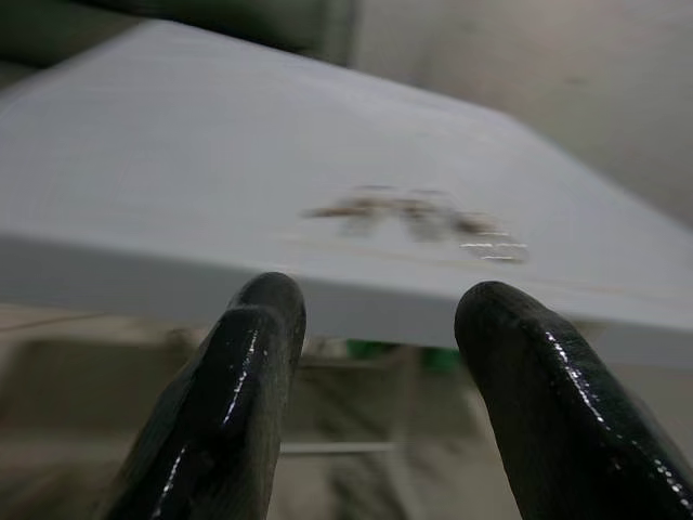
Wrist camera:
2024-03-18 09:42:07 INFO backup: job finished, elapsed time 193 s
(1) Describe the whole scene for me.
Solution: Two shiny black gripper fingers reach up from the bottom of the picture toward the edge of a white tabletop. A small, blurry cluster of brownish and silvery items lies on the table. Below the table there is a blurred floor with a pale frame and a bit of green, and a plain greyish surface fills the upper right.
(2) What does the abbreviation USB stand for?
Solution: Universal Serial Bus
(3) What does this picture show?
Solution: It is a blurry view past two glossy black gripper fingers of a white table with a small group of brown and silvery items on it.
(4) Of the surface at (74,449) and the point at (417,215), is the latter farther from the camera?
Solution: Nope.
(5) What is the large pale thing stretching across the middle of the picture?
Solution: A white tabletop
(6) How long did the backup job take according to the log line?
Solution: 193 s
